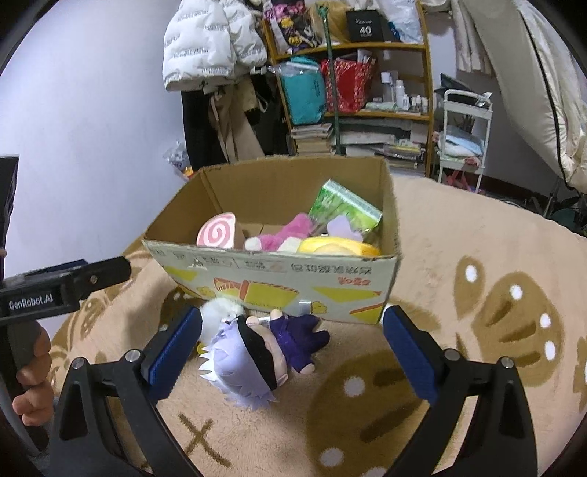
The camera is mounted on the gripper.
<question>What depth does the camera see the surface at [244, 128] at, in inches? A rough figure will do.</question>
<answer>40</answer>
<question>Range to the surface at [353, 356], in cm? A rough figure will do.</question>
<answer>19</answer>
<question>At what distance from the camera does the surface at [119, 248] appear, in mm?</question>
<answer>953</answer>
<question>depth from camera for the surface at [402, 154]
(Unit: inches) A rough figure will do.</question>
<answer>35</answer>
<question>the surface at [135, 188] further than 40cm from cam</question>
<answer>Yes</answer>
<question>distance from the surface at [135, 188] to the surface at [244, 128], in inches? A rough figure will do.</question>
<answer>26</answer>
